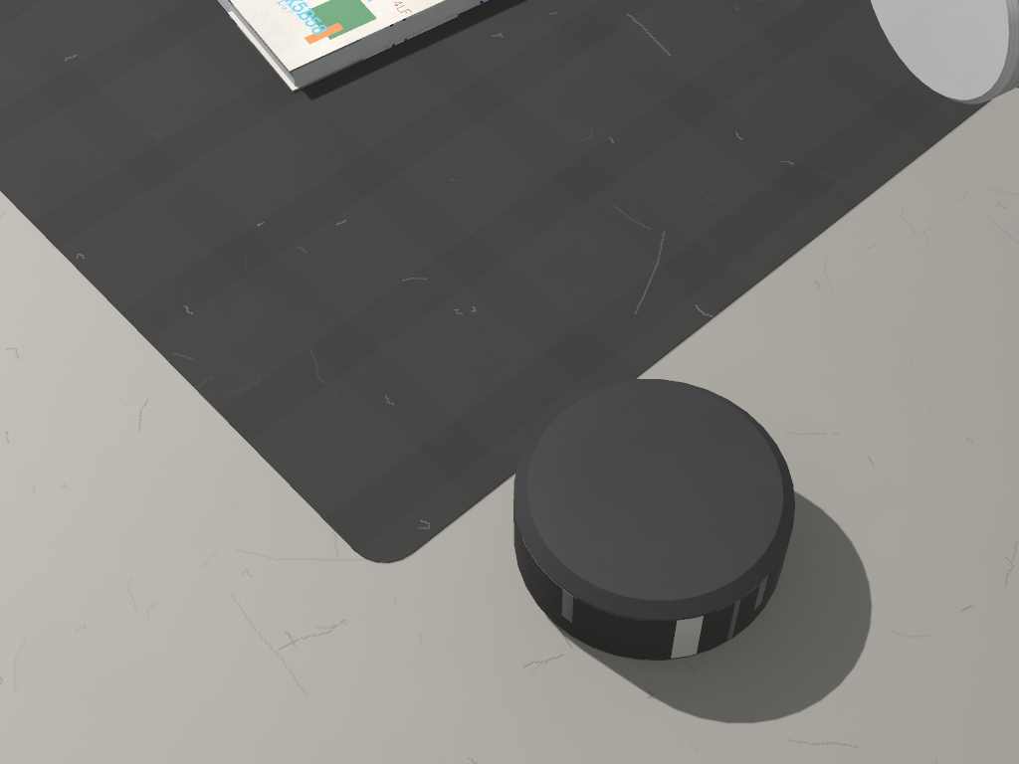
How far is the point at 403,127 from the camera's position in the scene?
622 mm

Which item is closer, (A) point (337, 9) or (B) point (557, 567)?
(B) point (557, 567)

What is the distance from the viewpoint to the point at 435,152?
614 mm

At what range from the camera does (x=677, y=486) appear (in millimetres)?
487

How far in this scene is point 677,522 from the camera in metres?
0.48

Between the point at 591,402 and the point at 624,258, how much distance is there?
94 millimetres

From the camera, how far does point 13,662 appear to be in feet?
1.62

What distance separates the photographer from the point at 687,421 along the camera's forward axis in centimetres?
50.1

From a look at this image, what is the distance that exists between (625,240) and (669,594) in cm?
16.6

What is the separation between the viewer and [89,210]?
59.9cm

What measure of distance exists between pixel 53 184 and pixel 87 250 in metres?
0.04

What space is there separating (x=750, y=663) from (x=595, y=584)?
0.06m

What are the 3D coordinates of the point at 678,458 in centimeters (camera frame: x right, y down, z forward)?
(5.1, 2.3, 49.3)

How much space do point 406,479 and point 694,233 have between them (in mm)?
145

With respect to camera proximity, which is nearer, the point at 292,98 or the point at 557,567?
the point at 557,567

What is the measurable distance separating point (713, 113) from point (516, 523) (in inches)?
8.43

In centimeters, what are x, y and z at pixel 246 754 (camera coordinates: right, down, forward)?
(-7.7, 11.0, 47.7)

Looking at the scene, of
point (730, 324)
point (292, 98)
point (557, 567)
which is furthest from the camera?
point (292, 98)

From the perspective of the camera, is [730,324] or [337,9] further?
[337,9]

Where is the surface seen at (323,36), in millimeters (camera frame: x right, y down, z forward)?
(-73, -135, 635)

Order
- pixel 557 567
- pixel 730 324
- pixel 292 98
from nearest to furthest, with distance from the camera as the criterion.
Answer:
pixel 557 567
pixel 730 324
pixel 292 98

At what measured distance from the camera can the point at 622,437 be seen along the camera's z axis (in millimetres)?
498

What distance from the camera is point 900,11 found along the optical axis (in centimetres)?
45.4
